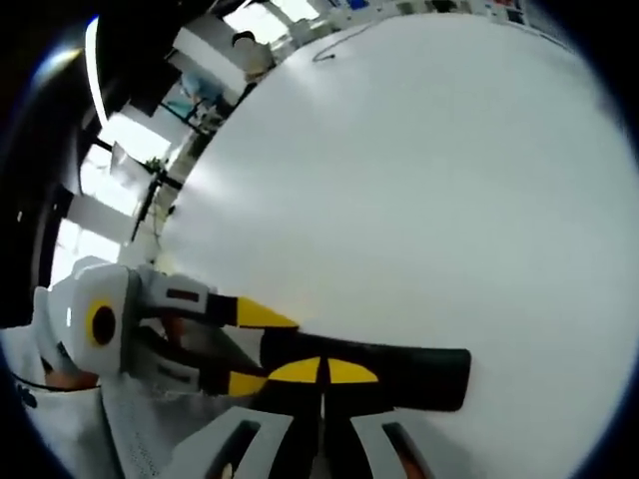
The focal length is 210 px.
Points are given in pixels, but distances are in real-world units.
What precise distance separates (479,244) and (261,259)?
0.661 feet

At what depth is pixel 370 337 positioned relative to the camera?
0.133m

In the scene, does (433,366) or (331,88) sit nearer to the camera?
(433,366)

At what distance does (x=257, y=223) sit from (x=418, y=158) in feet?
0.630

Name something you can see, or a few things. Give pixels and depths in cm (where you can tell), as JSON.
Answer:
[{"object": "remote", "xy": [419, 367], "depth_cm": 8.9}, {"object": "thin dark cable", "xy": [339, 40]}]

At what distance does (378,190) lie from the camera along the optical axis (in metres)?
0.169

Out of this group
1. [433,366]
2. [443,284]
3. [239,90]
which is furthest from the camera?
[239,90]

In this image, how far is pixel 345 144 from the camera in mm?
211

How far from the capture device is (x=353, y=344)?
12.3 cm

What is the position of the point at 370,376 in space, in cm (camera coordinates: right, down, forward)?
(2.3, 5.4, 8.3)

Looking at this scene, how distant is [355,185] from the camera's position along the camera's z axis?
0.602ft

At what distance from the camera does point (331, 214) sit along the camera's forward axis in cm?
18.7

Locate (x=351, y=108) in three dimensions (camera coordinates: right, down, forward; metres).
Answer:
(0.042, -0.201, 0.231)

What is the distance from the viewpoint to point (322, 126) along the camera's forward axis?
24.9 centimetres

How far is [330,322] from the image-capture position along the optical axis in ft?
0.502

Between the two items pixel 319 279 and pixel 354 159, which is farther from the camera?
pixel 354 159

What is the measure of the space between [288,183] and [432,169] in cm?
16.4

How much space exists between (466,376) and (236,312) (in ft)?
0.488
